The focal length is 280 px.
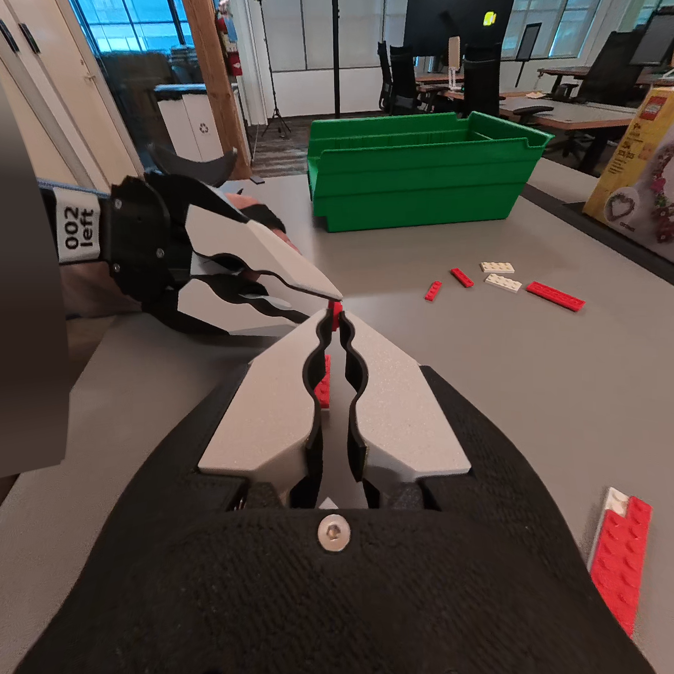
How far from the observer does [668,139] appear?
0.312 m

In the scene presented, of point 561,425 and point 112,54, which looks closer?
point 561,425

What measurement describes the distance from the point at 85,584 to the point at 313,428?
48mm

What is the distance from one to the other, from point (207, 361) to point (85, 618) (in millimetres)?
207

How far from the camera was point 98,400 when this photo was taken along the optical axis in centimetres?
21.3

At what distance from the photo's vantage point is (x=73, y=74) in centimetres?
251.6

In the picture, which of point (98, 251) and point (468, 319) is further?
point (468, 319)

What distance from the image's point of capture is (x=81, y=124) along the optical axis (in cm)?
249.1

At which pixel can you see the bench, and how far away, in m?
(474, 364), 0.227 m

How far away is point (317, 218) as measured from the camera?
43.9cm

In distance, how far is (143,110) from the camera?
3523mm

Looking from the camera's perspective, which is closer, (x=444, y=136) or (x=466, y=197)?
(x=466, y=197)

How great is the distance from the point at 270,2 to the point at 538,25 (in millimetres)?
4557

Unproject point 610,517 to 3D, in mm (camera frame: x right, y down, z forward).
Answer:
(141, 93, 146)

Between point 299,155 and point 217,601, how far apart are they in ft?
15.211

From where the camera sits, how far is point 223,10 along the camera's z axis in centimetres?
195.4

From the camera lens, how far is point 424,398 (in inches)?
3.26

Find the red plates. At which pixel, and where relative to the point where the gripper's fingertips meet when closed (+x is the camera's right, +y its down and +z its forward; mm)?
(555, 296), offset (214, -26, 124)

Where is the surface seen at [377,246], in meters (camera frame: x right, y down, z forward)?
(0.054, -0.119, 0.371)
